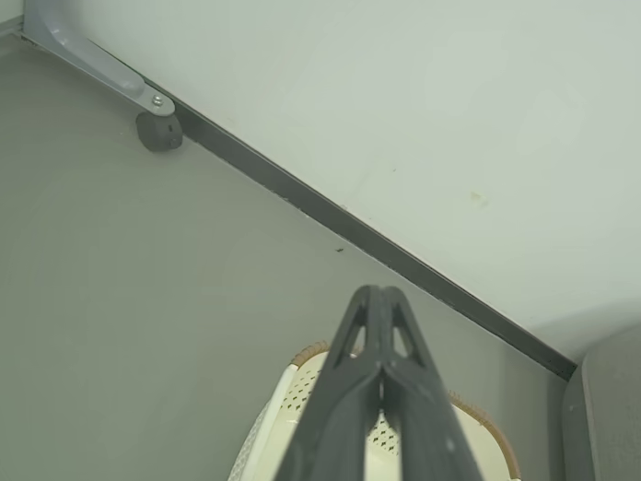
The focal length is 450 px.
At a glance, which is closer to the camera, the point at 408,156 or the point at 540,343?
the point at 408,156

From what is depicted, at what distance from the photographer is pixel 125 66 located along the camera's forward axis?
674 millimetres

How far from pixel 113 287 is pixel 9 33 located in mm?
371

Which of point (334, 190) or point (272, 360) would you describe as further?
point (334, 190)

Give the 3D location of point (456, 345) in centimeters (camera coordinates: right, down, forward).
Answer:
(23.7, 18.2, 74.6)

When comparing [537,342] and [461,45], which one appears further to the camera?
[537,342]

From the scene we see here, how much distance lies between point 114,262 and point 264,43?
340 mm

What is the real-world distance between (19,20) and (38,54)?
7.7 cm

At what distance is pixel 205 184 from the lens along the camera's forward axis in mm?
711

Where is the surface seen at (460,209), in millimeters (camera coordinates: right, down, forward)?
(216, -48, 674)

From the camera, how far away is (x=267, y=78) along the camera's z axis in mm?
654

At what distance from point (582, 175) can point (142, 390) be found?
611 millimetres

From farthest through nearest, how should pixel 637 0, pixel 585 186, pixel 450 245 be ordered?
pixel 450 245, pixel 585 186, pixel 637 0

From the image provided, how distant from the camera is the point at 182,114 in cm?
73.0

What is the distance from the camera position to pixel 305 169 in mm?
722

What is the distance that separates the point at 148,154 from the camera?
695mm

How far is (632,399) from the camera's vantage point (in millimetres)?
574

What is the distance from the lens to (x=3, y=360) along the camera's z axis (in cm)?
45.5

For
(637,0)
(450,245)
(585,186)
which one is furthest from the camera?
(450,245)

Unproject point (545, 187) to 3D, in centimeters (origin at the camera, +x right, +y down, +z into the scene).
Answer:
(31.8, -7.6, 60.7)

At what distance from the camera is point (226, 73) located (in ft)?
2.198

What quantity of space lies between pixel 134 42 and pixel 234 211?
10.68 inches

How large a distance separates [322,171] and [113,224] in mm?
302
